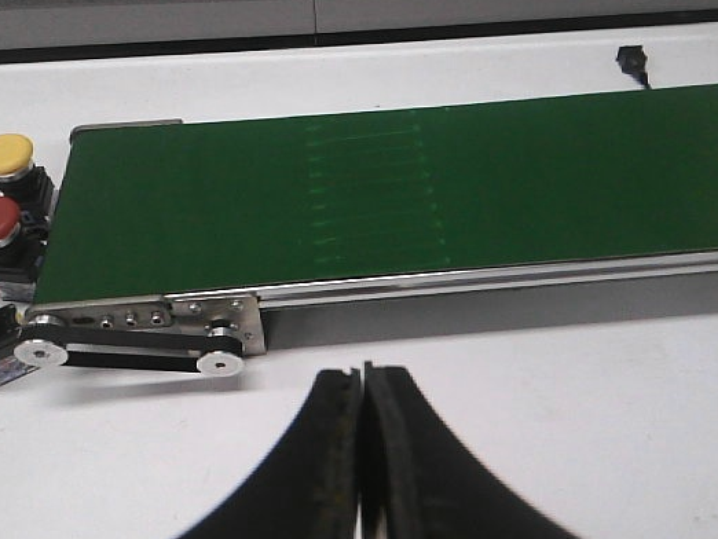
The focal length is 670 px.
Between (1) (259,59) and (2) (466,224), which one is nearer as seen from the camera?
(2) (466,224)

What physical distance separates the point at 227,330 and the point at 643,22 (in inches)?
20.31

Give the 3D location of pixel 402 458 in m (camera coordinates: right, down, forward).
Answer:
(0.005, 0.023, 0.084)

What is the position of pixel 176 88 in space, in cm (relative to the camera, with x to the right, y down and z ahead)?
(-16.5, -16.4, 60.9)

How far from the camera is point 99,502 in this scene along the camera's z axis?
1.274 feet

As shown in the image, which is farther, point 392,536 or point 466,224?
point 466,224

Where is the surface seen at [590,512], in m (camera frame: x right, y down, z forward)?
(0.130, 0.136, 0.383)

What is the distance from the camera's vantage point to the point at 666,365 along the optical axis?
43.7 cm

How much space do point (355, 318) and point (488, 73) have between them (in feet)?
0.955

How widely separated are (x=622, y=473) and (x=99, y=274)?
1.070 feet

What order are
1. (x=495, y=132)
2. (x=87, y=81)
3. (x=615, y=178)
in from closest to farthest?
1. (x=615, y=178)
2. (x=495, y=132)
3. (x=87, y=81)

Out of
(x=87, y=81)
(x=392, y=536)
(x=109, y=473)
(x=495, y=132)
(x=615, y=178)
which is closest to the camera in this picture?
(x=392, y=536)

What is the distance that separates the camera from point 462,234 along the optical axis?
0.414 m

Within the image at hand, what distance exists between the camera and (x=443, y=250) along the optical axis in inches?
15.99

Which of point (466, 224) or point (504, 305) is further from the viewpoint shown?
point (504, 305)

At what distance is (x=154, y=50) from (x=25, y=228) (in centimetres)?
23.8

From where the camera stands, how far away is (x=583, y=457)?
0.402m

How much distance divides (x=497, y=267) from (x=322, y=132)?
0.160 metres

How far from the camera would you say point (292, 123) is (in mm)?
477

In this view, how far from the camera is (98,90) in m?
0.609

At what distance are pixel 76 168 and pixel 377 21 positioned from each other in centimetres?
32.4

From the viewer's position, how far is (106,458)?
0.404 metres

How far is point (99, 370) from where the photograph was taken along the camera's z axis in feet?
1.442
